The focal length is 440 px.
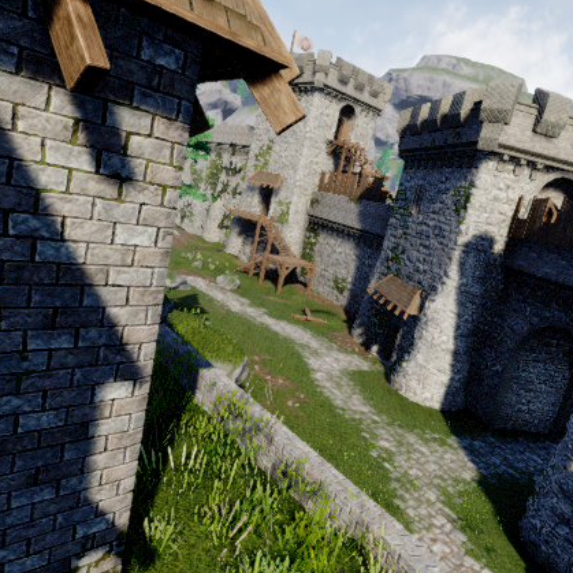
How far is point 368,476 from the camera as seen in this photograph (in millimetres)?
17074

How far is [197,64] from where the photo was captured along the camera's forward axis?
12.2 feet

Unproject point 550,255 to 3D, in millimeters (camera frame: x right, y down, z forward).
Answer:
(12540, -1523, 21050)

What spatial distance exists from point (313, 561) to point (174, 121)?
576 centimetres

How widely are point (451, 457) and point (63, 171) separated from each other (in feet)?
68.0

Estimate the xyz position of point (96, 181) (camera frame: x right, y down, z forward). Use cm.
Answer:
(-152, -85, 345)

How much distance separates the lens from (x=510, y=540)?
15.3m

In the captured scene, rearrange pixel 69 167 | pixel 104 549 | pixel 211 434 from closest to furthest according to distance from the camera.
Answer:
pixel 69 167
pixel 104 549
pixel 211 434

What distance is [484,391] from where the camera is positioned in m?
24.6

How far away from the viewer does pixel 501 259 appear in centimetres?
2414

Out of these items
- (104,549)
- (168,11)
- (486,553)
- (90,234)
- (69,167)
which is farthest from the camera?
(486,553)

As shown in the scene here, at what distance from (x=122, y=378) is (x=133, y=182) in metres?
1.83

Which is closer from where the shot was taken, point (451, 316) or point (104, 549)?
point (104, 549)

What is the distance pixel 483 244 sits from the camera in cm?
2374

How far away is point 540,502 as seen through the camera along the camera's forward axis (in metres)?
15.2

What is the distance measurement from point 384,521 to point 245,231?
47.3m

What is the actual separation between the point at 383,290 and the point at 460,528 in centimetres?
1660

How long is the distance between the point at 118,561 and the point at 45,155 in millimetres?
4267

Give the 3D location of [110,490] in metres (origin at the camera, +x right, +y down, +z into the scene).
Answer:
(-1.78, 2.05, 4.42)

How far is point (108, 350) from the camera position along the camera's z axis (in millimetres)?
3959

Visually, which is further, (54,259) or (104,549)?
(104,549)

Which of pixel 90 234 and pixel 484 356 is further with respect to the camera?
pixel 484 356

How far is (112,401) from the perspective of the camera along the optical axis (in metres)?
4.14
